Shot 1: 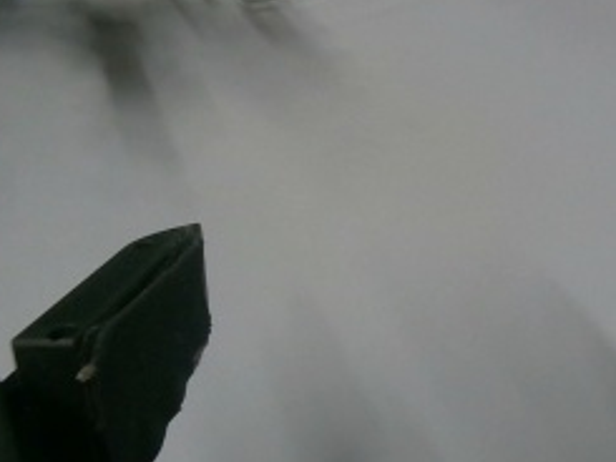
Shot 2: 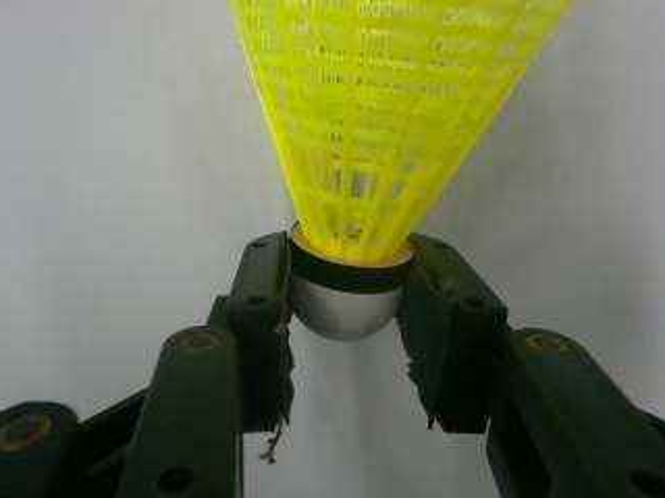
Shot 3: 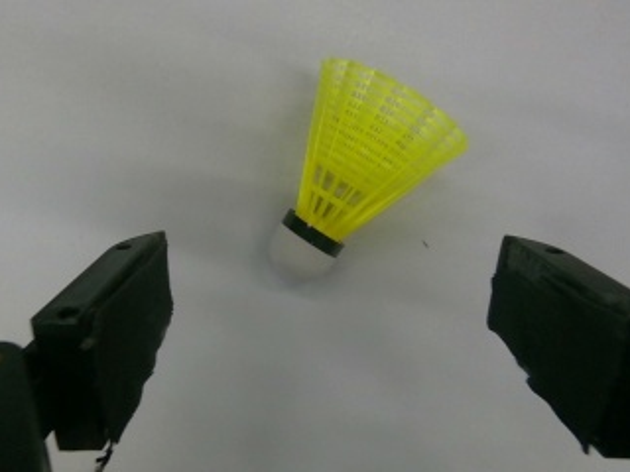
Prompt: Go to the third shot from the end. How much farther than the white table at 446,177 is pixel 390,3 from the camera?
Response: 118 mm

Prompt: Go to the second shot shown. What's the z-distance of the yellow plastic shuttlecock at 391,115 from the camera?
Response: 64 mm

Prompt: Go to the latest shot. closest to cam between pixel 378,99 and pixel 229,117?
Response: pixel 378,99

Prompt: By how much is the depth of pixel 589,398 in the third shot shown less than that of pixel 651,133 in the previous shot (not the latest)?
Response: 59 mm

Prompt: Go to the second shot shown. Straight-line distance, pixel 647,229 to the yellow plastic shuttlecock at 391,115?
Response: 109 mm

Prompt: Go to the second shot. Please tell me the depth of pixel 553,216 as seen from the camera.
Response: 134 mm

